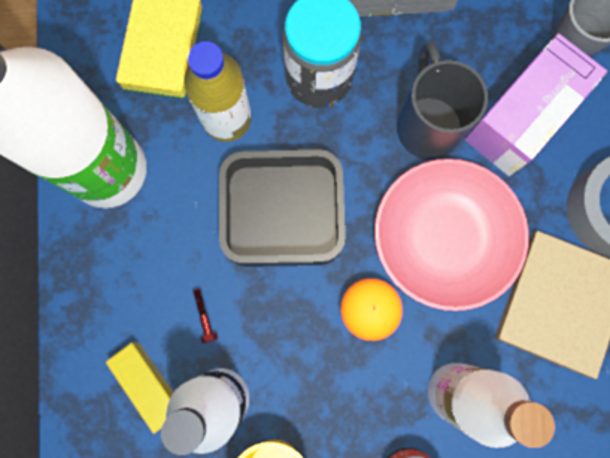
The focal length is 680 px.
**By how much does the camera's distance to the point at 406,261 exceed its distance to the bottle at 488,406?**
0.183 meters more distance.

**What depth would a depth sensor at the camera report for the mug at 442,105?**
Estimated at 0.752 meters.

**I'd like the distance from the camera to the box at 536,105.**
The depth is 0.677 meters.

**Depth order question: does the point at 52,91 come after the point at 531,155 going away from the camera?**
No.

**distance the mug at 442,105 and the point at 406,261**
The distance is about 0.180 meters.

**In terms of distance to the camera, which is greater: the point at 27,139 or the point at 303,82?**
The point at 303,82 is the farther one.

